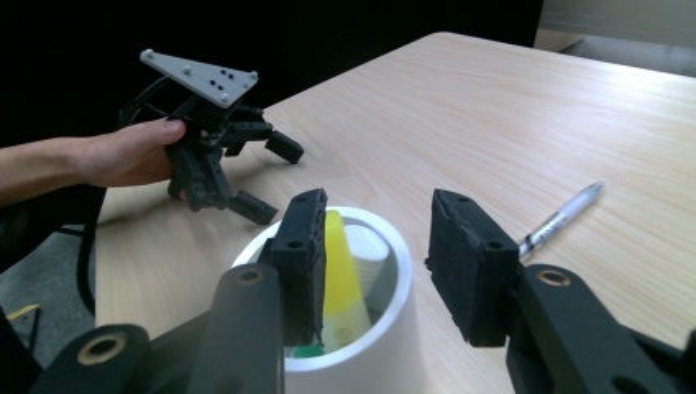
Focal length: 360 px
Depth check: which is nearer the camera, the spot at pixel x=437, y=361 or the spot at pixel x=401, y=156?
the spot at pixel x=437, y=361

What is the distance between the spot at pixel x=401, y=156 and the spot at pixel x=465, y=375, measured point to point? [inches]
9 inches

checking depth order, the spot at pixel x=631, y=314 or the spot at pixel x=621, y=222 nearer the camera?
the spot at pixel x=631, y=314

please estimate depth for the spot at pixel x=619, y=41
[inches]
68 inches

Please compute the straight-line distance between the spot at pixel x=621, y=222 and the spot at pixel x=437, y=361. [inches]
7 inches

